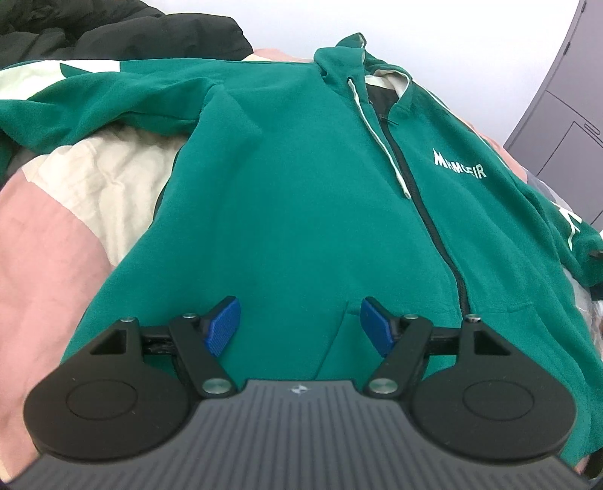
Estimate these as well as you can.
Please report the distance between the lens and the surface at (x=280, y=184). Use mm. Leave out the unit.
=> 251
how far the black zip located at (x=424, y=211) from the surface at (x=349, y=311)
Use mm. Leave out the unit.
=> 178
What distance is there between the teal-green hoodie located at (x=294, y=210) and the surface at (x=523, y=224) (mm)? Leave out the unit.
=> 346
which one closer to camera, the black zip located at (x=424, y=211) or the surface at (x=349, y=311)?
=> surface at (x=349, y=311)
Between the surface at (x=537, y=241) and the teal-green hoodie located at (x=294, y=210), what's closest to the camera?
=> teal-green hoodie located at (x=294, y=210)
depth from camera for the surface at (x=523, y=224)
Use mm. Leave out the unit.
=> 324
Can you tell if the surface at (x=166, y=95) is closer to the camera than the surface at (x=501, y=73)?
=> Yes.
